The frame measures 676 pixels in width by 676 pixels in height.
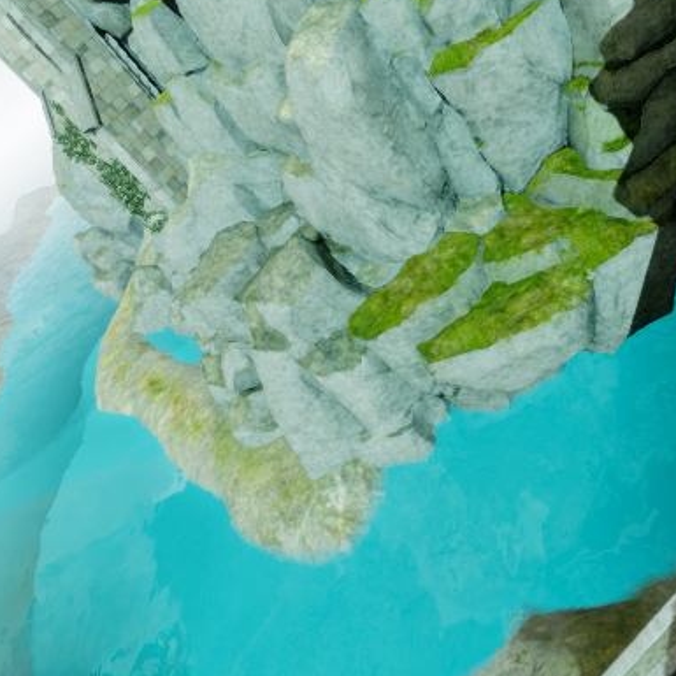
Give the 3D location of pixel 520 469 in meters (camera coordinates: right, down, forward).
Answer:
(3.96, 2.83, 12.46)

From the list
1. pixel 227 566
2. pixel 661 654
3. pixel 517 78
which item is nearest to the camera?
pixel 661 654

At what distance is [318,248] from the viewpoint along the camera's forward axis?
13175 millimetres

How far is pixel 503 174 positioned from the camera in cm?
1256

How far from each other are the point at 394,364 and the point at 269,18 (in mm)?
8896

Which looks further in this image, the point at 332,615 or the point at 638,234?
the point at 332,615

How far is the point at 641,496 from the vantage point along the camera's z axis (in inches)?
416

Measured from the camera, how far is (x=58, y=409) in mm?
36340

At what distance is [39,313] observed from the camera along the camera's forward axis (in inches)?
1839

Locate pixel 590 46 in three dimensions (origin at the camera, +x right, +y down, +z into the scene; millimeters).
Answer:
(4700, -5445, 10301)

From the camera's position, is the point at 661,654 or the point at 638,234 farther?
the point at 638,234

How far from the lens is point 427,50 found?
11257 millimetres

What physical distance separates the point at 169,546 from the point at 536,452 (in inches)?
466

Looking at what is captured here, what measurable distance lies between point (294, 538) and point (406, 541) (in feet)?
9.21

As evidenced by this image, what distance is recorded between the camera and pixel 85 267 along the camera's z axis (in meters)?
53.4

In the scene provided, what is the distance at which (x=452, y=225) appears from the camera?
12639 mm

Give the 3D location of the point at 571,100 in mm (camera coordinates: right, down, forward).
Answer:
(4586, -4684, 10932)

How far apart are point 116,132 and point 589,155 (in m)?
13.8

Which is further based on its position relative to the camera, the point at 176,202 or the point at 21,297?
the point at 21,297

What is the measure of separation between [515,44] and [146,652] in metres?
18.4

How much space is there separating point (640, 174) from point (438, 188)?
392cm

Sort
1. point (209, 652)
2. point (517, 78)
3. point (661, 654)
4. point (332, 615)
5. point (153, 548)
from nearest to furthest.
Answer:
point (661, 654), point (517, 78), point (332, 615), point (209, 652), point (153, 548)

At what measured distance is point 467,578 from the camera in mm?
11636
